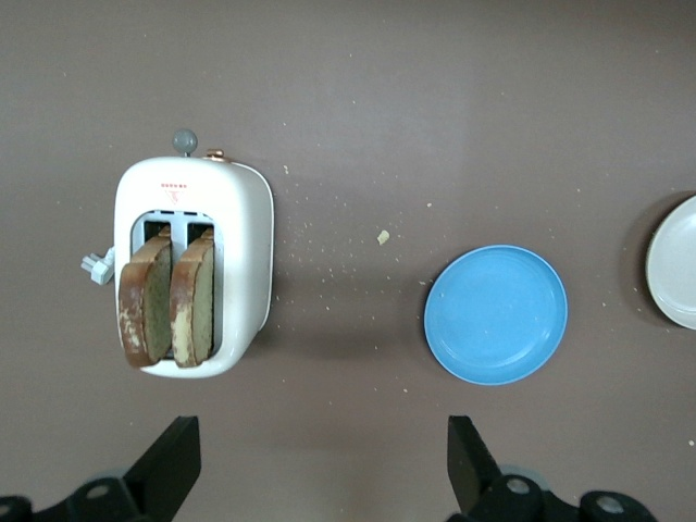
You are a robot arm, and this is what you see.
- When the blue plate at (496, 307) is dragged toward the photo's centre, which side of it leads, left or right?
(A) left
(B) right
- (A) left
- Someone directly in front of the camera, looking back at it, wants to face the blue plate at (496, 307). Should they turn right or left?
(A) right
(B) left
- (B) left
